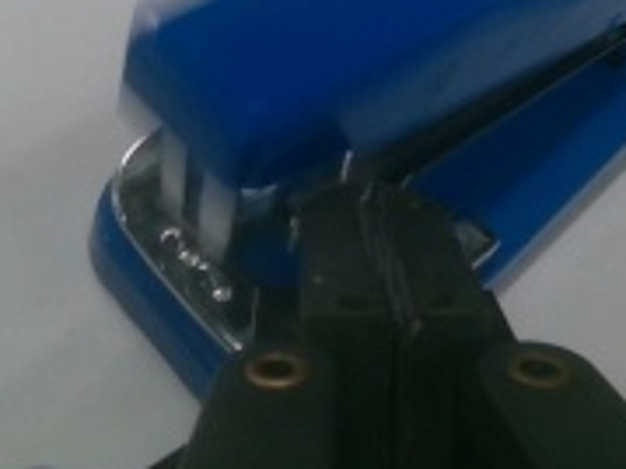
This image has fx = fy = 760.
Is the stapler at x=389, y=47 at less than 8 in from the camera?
Yes.
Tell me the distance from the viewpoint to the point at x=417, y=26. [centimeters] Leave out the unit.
9.8
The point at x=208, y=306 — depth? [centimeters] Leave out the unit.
10.8
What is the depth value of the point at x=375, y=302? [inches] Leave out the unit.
3.1
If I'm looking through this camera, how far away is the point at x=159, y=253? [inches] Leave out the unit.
4.6
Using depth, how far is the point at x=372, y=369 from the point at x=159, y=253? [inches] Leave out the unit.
2.0
